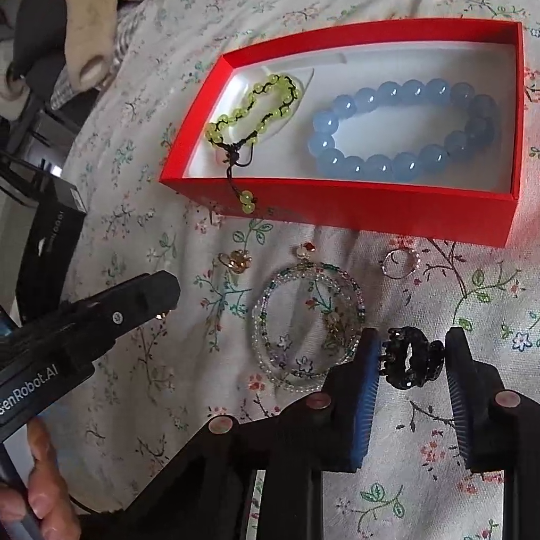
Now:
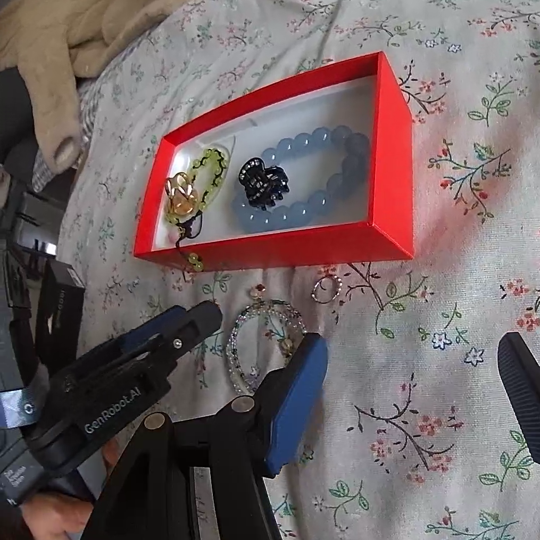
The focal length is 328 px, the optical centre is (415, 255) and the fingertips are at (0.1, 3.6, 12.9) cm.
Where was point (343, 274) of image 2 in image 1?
[421, 249]
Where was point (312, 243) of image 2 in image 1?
[418, 204]
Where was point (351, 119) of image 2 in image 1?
[476, 79]
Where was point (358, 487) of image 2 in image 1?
[397, 492]
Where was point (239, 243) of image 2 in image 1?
[316, 186]
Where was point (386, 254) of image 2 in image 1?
[481, 236]
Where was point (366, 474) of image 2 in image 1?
[409, 478]
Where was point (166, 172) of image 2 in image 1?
[218, 94]
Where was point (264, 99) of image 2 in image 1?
[363, 36]
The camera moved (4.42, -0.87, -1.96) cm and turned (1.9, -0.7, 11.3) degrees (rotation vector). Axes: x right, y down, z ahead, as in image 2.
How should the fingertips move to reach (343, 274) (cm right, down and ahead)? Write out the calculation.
Match in image 1: (421, 249)
Lens distortion: small
Corrected for the turn = (421, 249) rotated by (-1.9, 0.7, -11.3) degrees = (425, 258)
Disparity in x = 425 − 343 = 82 px
Pixels from centre = 425 − 415 = 10 px
Depth = (focal length × move right − pixels from centre × move ahead) ÷ disparity = (328 × 4.42 − 10 × (-1.96)) ÷ 82 = (1449.76 − (-19.6)) ÷ 82 = 1469.36 ÷ 82 = 17.9 cm
Right of the camera = (x − centre x) × depth ÷ focal length = (343 − 415) × 17.9 ÷ 328 = -3.9 cm
Down from the camera = (y − centre y) × depth ÷ focal length = (274 − 255) × 17.9 ÷ 328 = 1.0 cm
Offset = (right, down, depth) − fingertips = (-3.9, 1.0, 17.9) − (0.1, 3.6, 12.9) = (-4.0, -2.6, 5.0) cm
Between the fingers? no
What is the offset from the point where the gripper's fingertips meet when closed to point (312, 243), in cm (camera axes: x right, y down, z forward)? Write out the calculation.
Match in image 1: (418, 204)
Lens distortion: small
Corrected for the turn = (418, 204) rotated by (-1.9, 0.7, -11.3) degrees = (413, 215)
Disparity in x = 413 − 312 = 101 px
Pixels from centre = 413 − 415 = -2 px
Depth = (focal length × move right − pixels from centre × move ahead) ÷ disparity = (328 × 4.42 − (-2) × (-1.96)) ÷ 101 = (1449.76 − 3.92) ÷ 101 = 1445.84 ÷ 101 = 14.3 cm
Right of the camera ≈ -4.7 cm
Down from the camera ≈ -0.5 cm
Offset = (right, down, depth) − fingertips = (-4.7, -0.5, 14.3) − (0.1, 3.6, 12.9) = (-4.8, -4.1, 1.4) cm
Between the fingers? no
